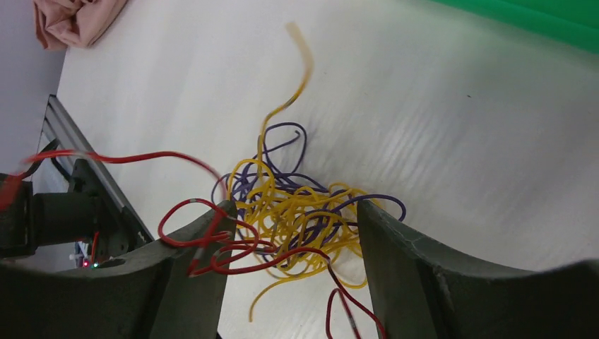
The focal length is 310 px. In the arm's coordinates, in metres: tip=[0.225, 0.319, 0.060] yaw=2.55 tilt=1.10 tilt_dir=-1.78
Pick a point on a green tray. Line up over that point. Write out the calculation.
Green tray: pixel (564, 19)
Going straight down, the gripper lands at: (330, 203)
Error right in the picture ≈ 0.106 m
Error up in the picture ≈ 0.068 m
Picture right, in the arm's axes = (cos(yaw), sin(yaw)) = (cos(2.55), sin(2.55)) = (-0.830, 0.558)
Picture up, in the arm's axes = (-sin(yaw), cos(yaw)) = (-0.558, -0.830)
Move = error right × picture right + error up × picture up = 0.106 × (-0.830, 0.558) + 0.068 × (-0.558, -0.830) = (-0.126, 0.003) m
Target = tip + move = (0.225, 0.319) + (-0.126, 0.003) = (0.099, 0.322) m
Length of the move = √((-0.126)² + 0.003²) = 0.126 m
Lined up to begin with (within 0.02 m)? 0.126 ≥ 0.02, so no
